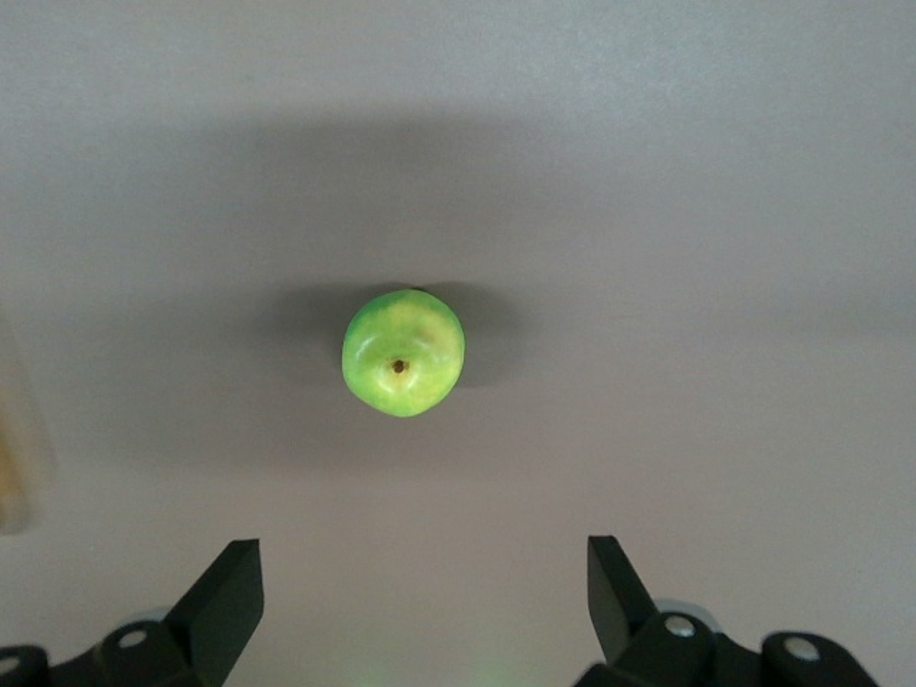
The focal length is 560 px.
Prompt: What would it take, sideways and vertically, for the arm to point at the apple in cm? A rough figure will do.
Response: Left: 2 cm; up: 4 cm.

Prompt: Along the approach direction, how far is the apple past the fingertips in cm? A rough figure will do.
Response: 18 cm.

